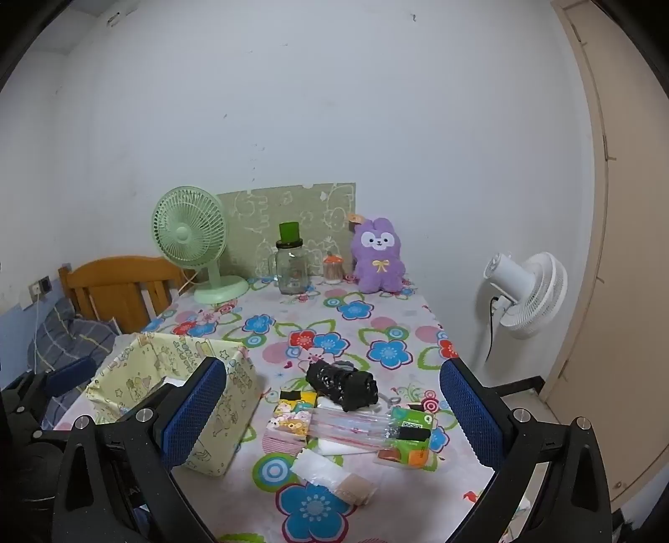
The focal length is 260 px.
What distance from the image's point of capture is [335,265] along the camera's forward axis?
715 mm

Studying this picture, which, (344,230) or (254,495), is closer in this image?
(254,495)

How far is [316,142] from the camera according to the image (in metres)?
0.669

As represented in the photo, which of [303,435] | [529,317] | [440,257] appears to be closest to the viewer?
[303,435]

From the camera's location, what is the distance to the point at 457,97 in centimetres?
58.1

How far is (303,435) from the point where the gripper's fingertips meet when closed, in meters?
0.200

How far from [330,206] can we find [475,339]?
76.2 cm

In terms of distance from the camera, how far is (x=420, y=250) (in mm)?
788

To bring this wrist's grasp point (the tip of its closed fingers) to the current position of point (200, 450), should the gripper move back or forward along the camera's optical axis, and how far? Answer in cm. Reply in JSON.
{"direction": "forward", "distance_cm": 6.1}

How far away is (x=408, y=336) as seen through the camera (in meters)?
0.485

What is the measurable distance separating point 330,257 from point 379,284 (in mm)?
158

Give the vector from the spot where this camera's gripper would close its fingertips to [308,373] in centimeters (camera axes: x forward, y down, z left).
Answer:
(20.6, 8.2, 3.3)

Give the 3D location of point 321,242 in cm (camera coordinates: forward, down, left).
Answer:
(78.9, -13.4, 3.2)

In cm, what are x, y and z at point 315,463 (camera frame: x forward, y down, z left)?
(23.4, 19.4, 1.8)

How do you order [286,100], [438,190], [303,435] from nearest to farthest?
[303,435], [286,100], [438,190]

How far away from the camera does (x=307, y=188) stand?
0.726 meters

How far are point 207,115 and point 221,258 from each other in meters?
0.495

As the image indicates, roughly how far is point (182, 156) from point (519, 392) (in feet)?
6.216

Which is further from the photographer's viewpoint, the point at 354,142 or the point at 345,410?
the point at 354,142

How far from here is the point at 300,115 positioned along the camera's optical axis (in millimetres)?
635

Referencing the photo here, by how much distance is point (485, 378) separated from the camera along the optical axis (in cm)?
103.1

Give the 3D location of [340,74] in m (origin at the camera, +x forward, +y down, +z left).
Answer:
(0.575, -0.632, -0.025)

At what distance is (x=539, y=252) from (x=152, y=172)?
1.475 meters

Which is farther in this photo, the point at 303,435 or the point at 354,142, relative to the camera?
the point at 354,142

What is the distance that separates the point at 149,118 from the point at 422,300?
108.4cm

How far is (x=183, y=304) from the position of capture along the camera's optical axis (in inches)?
26.22

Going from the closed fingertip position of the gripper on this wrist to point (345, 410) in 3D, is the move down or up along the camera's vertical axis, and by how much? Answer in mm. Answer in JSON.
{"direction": "down", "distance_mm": 113}
